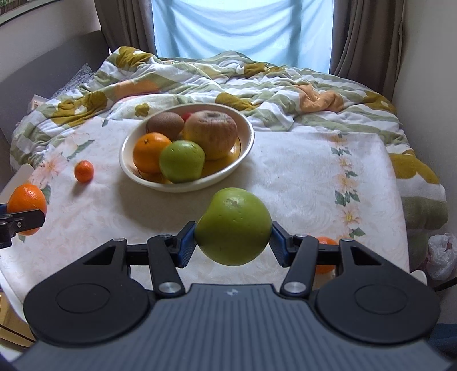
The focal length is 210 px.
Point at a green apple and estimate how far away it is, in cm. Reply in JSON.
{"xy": [234, 231], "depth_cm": 10.8}
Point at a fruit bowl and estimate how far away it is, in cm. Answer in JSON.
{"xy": [210, 177], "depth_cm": 23.6}
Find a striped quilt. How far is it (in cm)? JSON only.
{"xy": [283, 98], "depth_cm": 70.8}
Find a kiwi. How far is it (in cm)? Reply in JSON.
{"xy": [168, 124], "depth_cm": 31.6}
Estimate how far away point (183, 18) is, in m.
1.231
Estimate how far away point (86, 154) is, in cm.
33.8
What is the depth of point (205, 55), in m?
1.420
